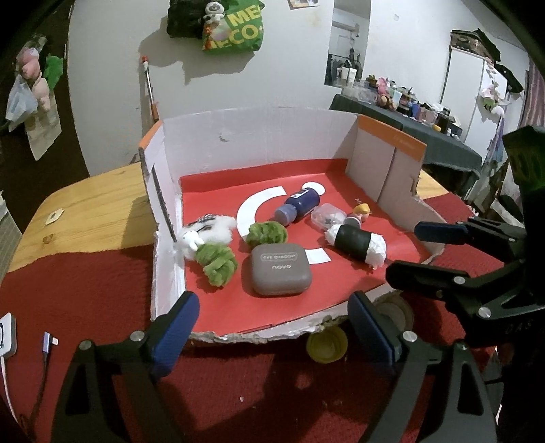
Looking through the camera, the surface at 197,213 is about 0.228 m away.
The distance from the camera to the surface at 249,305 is 0.155 m.
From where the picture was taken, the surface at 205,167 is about 0.247 m away.
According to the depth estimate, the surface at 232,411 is 0.099 m from the camera.
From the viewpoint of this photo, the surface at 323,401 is 0.105 m away.
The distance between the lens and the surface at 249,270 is 0.178 m.
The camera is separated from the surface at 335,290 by 0.171 m.
